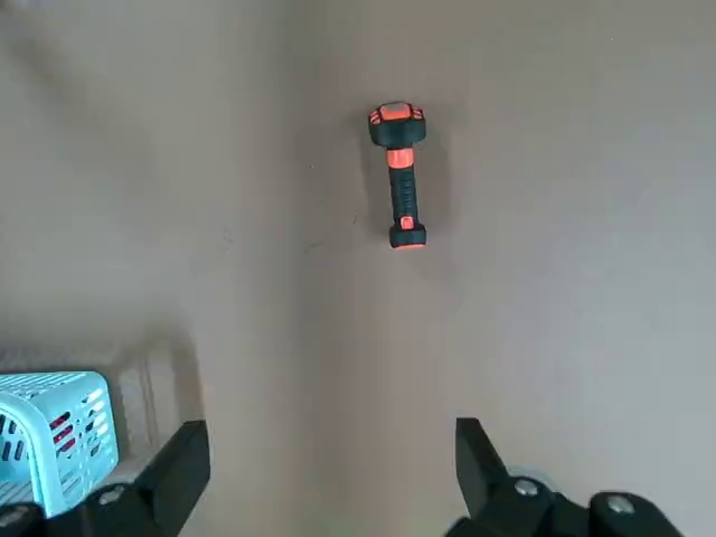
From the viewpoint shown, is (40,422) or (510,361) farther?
(510,361)

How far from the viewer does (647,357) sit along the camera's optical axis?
2.042 ft

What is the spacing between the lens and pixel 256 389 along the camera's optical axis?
2.207 ft

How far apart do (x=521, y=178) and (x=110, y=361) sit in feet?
2.235

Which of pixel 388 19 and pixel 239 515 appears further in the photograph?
pixel 239 515

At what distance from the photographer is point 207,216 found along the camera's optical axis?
0.633 metres

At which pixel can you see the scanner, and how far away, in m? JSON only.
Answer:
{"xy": [406, 185], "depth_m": 0.542}

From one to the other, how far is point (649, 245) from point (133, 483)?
677 mm

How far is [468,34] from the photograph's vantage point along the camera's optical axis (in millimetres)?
567

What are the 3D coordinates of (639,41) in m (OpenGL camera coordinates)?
(0.361, 0.295, -0.555)

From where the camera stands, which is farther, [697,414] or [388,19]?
[697,414]

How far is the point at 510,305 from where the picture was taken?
624mm

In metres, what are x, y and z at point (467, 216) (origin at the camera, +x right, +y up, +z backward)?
(0.151, 0.076, -0.608)

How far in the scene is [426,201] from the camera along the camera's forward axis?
23.97 inches

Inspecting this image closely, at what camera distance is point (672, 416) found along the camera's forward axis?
635 mm

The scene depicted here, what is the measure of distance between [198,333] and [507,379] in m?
0.472

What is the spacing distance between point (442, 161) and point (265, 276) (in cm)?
30.3

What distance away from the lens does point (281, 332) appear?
2.148ft
